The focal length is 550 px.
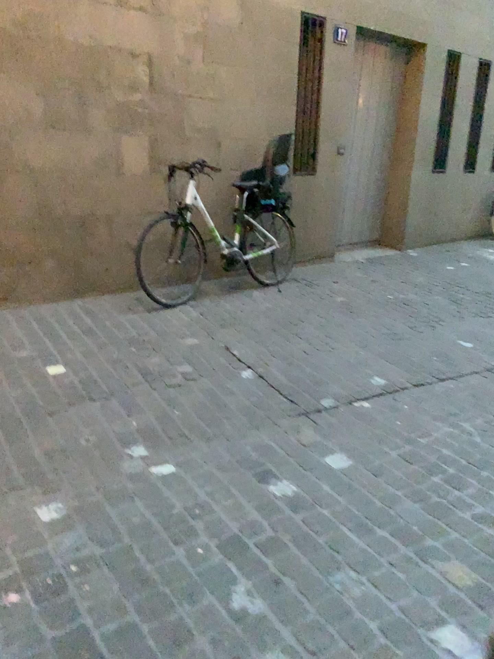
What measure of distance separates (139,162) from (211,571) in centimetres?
327

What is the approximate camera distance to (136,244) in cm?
411

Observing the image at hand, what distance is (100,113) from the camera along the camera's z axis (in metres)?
3.92

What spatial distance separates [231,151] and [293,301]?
142cm

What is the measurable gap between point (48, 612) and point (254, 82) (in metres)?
4.46

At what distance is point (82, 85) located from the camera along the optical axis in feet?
12.4

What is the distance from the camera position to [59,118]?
3.73 m

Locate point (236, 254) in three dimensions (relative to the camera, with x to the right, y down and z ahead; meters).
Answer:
(-0.08, -0.57, 4.64)

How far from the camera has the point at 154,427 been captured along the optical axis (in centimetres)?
264

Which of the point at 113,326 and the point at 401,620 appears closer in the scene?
the point at 401,620

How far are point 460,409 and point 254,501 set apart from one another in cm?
148

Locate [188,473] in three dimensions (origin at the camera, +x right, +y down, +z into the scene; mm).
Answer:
(-244, 635, 2301)

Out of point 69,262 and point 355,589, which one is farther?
point 69,262

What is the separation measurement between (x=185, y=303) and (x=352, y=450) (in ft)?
7.18

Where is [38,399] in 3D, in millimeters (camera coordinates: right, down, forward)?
(-1060, 392, 2801)

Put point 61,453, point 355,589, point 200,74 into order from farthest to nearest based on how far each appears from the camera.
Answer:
point 200,74
point 61,453
point 355,589

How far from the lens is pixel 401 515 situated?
6.88 feet

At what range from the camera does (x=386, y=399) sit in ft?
10.3

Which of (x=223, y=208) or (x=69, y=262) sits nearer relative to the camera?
(x=69, y=262)

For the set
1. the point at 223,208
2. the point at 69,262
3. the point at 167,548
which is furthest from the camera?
the point at 223,208

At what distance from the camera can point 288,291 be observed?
4980 millimetres

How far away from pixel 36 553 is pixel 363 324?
3.08 metres

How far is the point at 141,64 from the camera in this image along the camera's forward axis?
4043 millimetres
